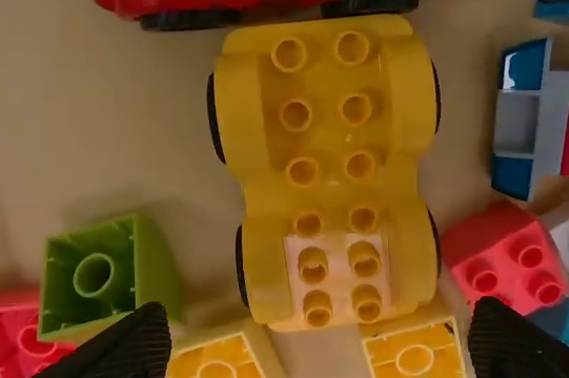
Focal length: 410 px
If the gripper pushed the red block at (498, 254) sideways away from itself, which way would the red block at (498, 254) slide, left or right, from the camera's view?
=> right
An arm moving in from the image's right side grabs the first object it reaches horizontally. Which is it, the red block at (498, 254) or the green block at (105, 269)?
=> the red block
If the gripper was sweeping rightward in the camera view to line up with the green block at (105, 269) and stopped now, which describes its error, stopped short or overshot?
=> overshot
